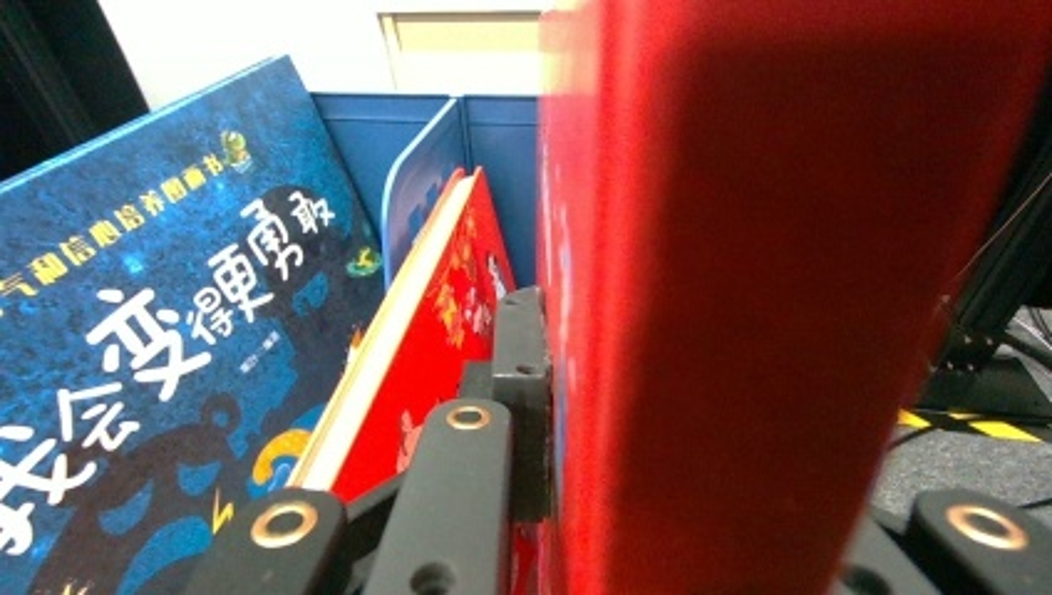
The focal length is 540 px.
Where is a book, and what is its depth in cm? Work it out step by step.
Location: (192, 278)
Edges: (192, 97), (192, 561)
Size in pixels = 561 - 97 = 464 px
Real size ≈ 16.3 cm
Depth = focal length * real size / size in pixels = 540 * 16.3 / 464 = 19.0 cm
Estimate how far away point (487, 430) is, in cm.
7.1
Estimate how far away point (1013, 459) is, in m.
1.030
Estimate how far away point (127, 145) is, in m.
0.169
